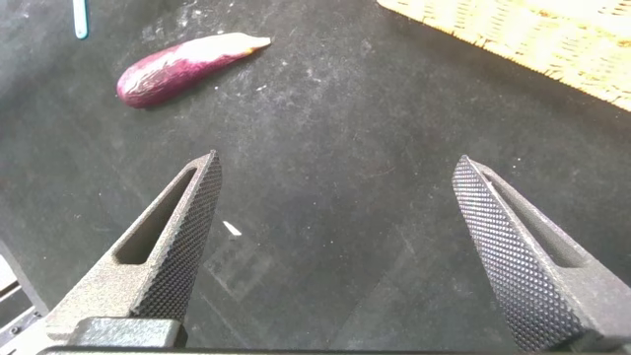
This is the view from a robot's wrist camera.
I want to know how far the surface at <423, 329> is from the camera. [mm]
About 240 millimetres.
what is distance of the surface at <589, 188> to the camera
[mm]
About 238 millimetres.
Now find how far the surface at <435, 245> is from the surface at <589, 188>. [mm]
About 120 millimetres.
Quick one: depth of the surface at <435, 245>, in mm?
About 254 millimetres.
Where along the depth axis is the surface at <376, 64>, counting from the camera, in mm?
About 312 millimetres.
